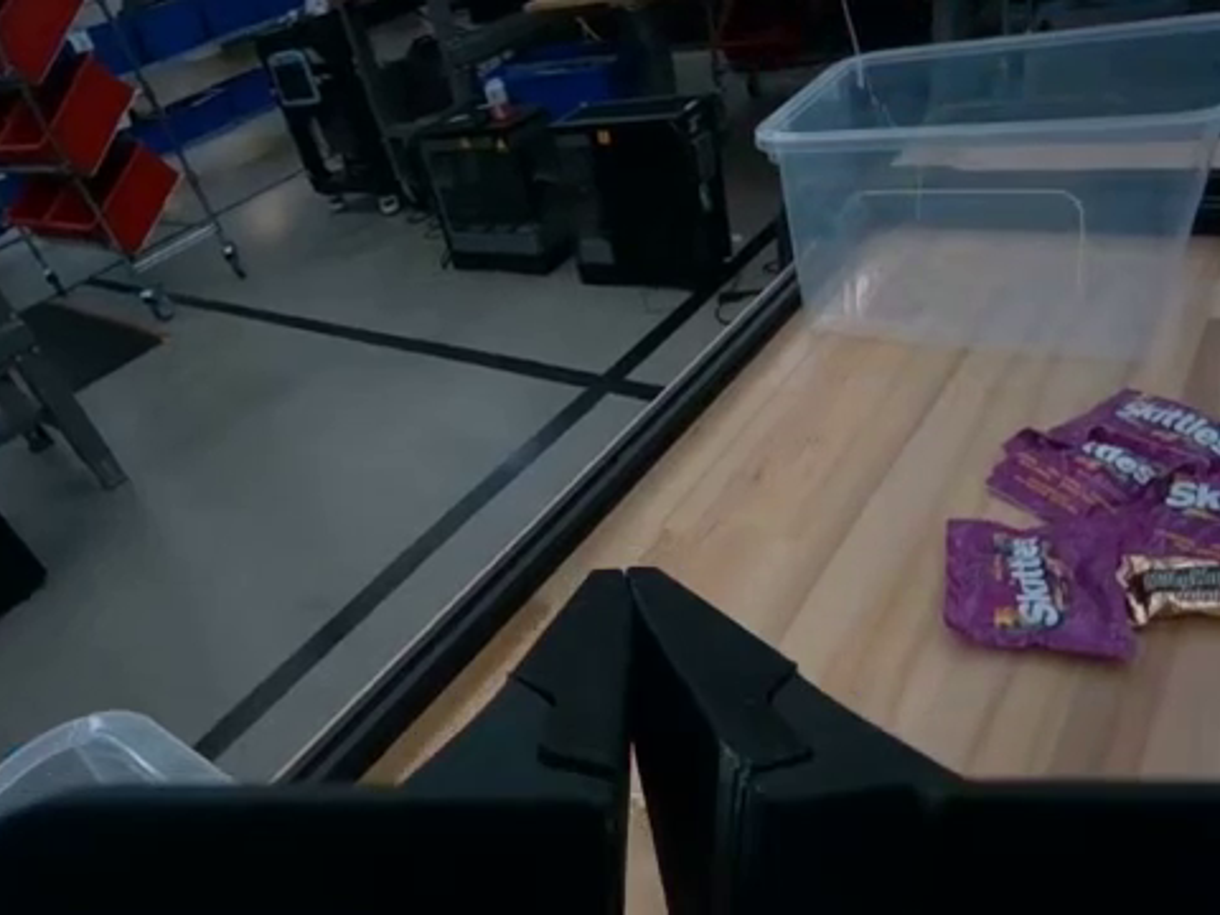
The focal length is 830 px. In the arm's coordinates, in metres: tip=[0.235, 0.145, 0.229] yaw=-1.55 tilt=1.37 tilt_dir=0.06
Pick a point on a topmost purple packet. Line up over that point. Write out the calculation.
Topmost purple packet: at (1150, 423)
Spot straight below the gripper: below the image
Gap right in the image ≈ 0.271 m
Gap up in the image ≈ 0.287 m
Image right, in the arm's axes = (cos(yaw), sin(yaw)) = (cos(-1.55), sin(-1.55)) = (0.021, -1.000)
Image up, in the arm's axes = (-sin(yaw), cos(yaw)) = (1.000, 0.021)
Move = gap right * image right + gap up * image up = 0.271 * (0.021, -1.000) + 0.287 * (1.000, 0.021) = (0.293, -0.265) m
New position = tip + move = (0.235, 0.145) + (0.293, -0.265) = (0.528, -0.120) m
Distance to move = sqrt(0.293^2 + (-0.265)^2) = 0.395 m
Lined up already (within 0.02 m)? 0.395 >= 0.02, so no
